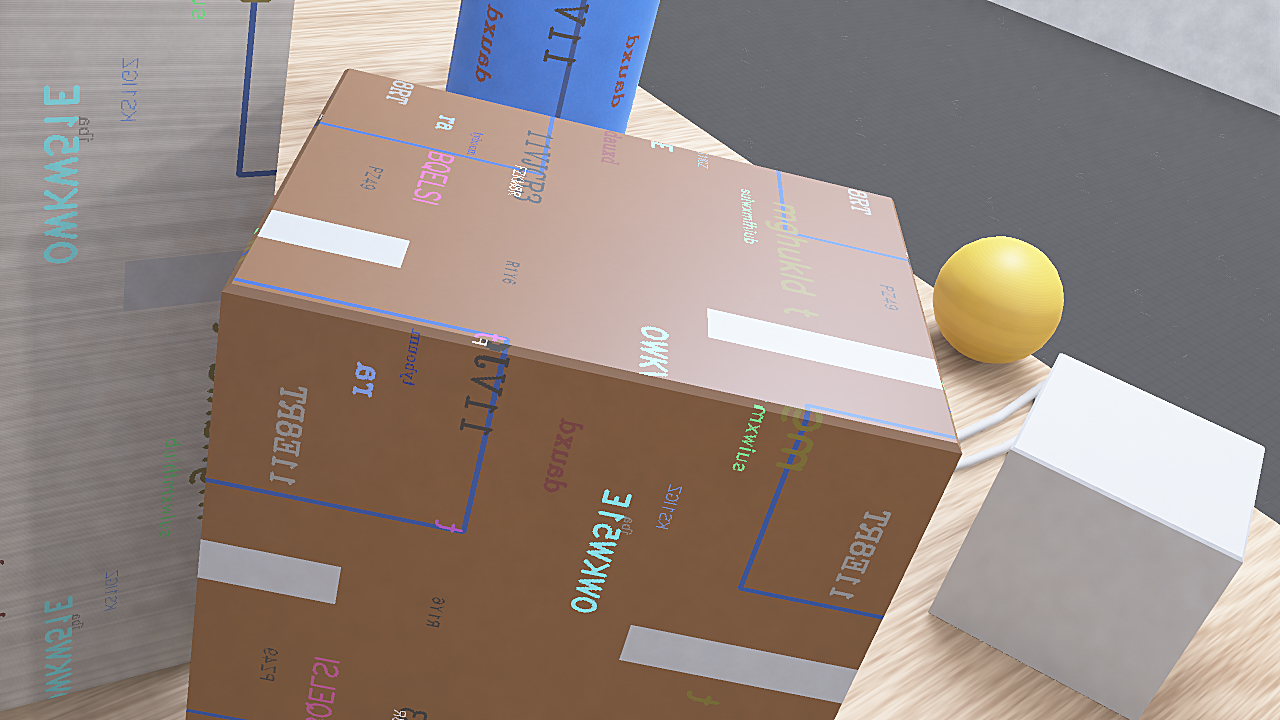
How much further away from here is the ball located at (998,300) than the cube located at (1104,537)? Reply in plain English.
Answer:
Looks like 11.3 centimeters.
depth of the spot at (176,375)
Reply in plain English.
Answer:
The camera is 22.5 centimeters from the spot at (176,375).
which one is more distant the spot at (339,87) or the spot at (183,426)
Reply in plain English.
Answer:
Probably the spot at (183,426).
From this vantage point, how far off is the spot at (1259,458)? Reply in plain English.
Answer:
Maybe 32.8 centimeters.
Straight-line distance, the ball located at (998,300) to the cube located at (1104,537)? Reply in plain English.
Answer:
12.7 centimeters or so.
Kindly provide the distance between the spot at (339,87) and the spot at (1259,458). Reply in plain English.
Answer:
Somewhere around 24.2 centimeters.
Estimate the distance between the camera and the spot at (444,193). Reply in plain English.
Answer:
I'd say 17.9 centimeters.
